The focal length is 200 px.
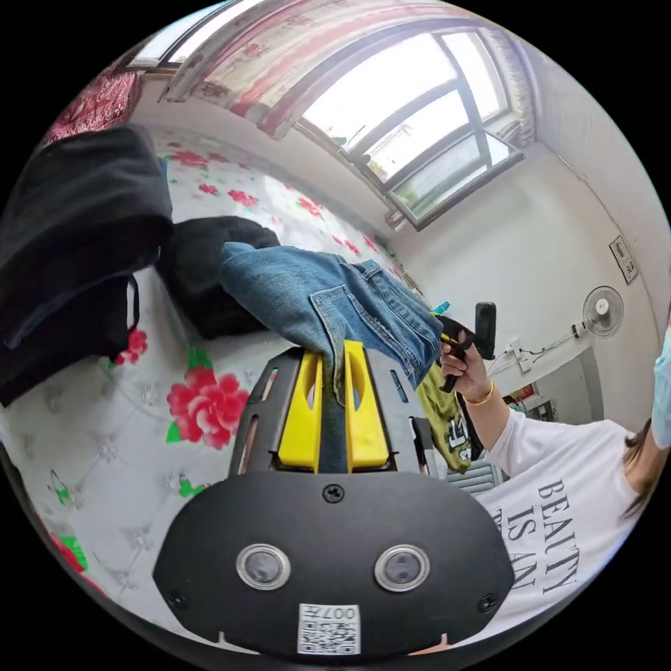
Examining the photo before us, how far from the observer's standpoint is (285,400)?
8.0cm

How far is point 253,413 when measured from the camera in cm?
7.4

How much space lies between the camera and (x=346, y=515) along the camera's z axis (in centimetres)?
4.0

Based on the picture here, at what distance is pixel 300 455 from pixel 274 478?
0.048 ft

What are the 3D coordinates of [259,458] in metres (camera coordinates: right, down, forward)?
(-0.027, 0.041, 0.059)

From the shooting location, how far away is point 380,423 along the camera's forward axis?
0.07m

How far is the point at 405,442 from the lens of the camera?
65mm

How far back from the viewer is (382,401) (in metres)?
0.08

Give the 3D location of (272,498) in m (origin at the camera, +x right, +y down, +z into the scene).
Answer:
(-0.018, 0.044, 0.043)

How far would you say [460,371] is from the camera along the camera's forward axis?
0.30 m

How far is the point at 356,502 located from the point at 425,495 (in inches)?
0.80

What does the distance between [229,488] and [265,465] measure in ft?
0.05

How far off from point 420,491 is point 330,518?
2.7 centimetres

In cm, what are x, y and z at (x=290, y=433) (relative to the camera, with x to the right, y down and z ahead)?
(-1.8, 3.5, 6.9)

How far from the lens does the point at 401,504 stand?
0.04 metres

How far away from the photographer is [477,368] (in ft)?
0.97
